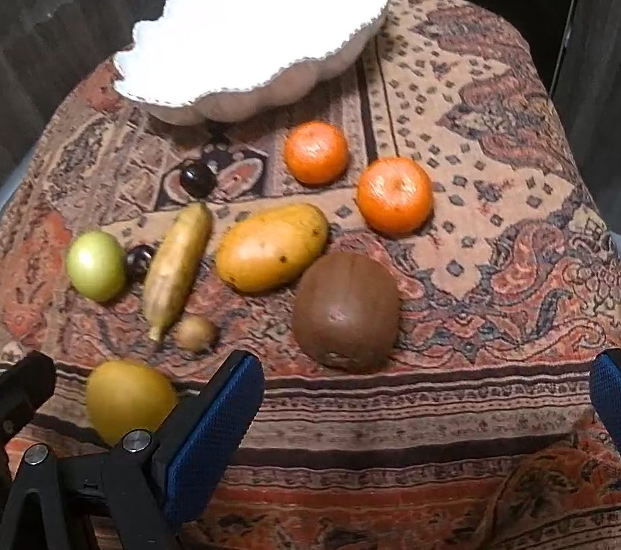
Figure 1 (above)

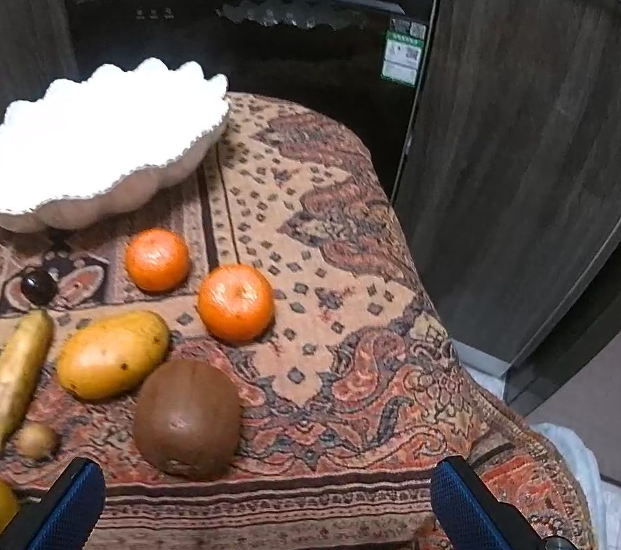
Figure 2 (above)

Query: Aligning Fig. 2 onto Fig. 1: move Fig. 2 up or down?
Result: up
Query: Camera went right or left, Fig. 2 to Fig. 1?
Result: left
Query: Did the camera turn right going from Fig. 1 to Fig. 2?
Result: yes
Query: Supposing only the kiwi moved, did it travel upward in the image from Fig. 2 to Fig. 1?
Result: yes
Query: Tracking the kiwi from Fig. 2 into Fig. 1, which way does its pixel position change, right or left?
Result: right
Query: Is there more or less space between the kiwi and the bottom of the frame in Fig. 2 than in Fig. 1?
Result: less
